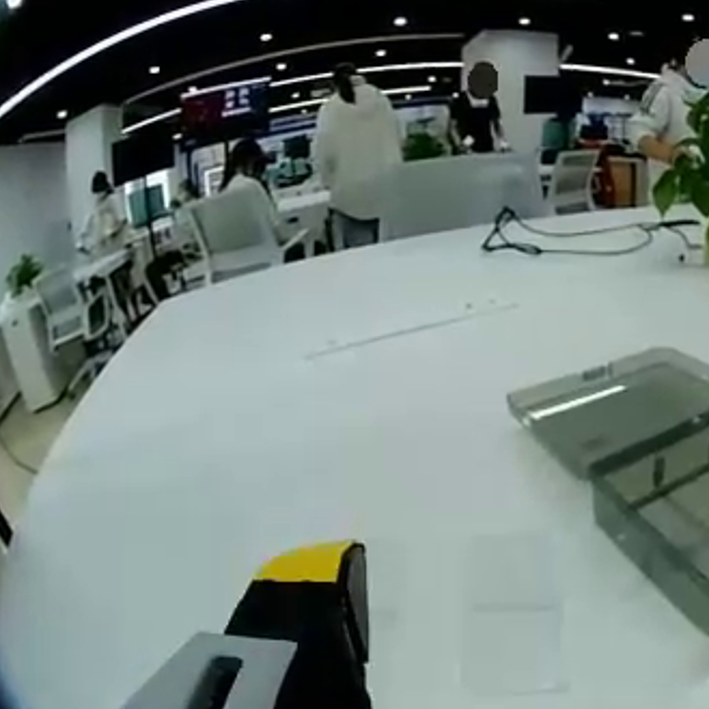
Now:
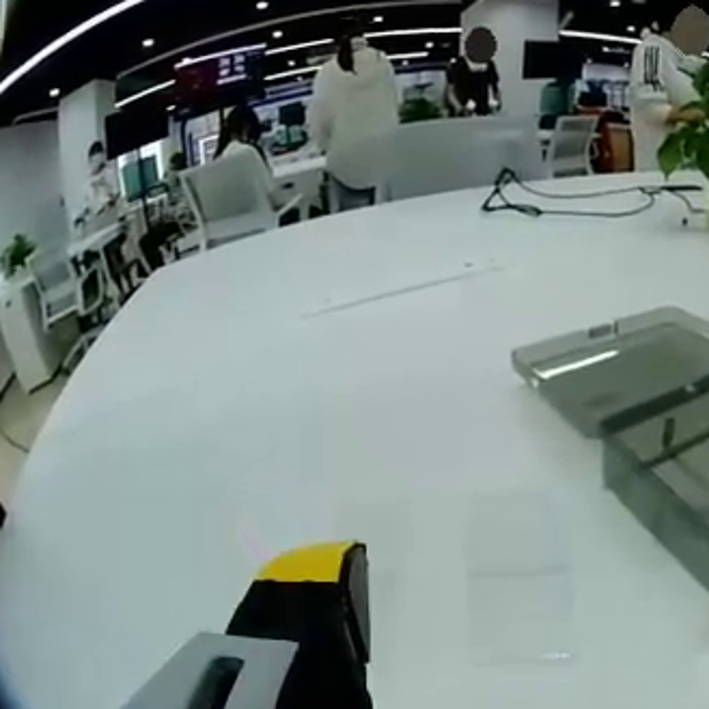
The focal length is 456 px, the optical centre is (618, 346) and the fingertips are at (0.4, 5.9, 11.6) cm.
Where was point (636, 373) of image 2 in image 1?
[627, 415]
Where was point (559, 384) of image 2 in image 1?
[551, 426]
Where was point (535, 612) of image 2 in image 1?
[527, 645]
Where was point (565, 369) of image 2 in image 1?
[558, 409]
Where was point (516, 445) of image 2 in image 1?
[510, 486]
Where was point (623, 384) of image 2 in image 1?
[613, 427]
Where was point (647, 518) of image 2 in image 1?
[637, 556]
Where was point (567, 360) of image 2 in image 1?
[561, 401]
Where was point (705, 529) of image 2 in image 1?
[689, 568]
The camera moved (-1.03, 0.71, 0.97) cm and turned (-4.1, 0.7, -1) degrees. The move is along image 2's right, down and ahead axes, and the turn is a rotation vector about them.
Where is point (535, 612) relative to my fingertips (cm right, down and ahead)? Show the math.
Match in image 1: (527, 645)
Lens distortion: too large to triangulate
Depth by eye ≈ 18.7 cm
Right of the camera ≈ -4.0 cm
Down from the camera ≈ 12.6 cm
Offset = (right, down, depth) - fingertips = (-4.0, 12.6, 18.7) - (0.4, 5.9, 11.6) = (-4.4, 6.7, 7.1) cm
Between the fingers? no
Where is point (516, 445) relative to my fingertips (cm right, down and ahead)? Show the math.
Match in image 1: (510, 486)
Lens distortion: too large to triangulate
Depth by eye ≈ 29.1 cm
Right of the camera ≈ -6.8 cm
Down from the camera ≈ 6.5 cm
Offset = (right, down, depth) - fingertips = (-6.8, 6.5, 29.1) - (0.4, 5.9, 11.6) = (-7.2, 0.6, 17.5) cm
Between the fingers? no
